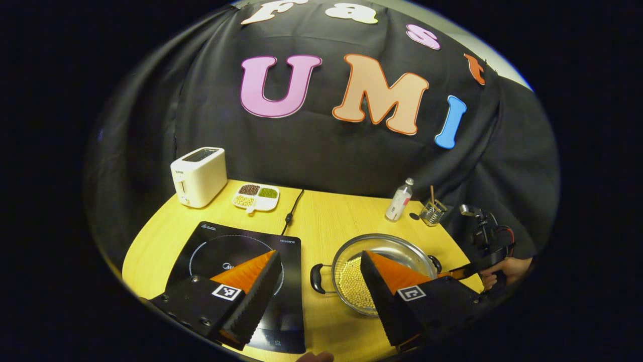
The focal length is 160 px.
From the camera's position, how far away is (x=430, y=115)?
0.499 meters

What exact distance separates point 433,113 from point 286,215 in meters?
0.733

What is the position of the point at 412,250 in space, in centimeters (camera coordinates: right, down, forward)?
(23.2, 19.6, 33.5)

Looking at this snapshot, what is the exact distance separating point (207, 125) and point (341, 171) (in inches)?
24.58

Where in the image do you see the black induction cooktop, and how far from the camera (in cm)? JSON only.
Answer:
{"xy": [236, 251], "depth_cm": 27.6}

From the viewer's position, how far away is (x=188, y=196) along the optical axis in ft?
1.210

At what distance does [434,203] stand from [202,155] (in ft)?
3.083

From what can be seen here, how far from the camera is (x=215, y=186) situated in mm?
480

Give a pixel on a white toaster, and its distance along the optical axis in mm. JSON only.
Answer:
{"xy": [198, 176], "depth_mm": 368}

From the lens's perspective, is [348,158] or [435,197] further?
[435,197]

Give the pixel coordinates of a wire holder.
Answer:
(433, 211)

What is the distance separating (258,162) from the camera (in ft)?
2.036

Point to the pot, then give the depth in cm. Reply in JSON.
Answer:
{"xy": [389, 246], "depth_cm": 35.9}

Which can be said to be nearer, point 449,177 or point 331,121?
point 331,121

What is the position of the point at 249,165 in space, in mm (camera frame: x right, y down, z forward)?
(-306, -88, 625)

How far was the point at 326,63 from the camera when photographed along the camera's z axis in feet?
1.361

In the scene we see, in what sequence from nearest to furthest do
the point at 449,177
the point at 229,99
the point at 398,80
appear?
the point at 398,80
the point at 229,99
the point at 449,177

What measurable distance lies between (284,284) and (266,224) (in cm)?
23.3

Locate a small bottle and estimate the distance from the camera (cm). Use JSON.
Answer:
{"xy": [399, 200], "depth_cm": 51.1}

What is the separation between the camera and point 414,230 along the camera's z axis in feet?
1.677

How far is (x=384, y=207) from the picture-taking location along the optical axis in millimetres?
639

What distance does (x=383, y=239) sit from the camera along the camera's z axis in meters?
0.358
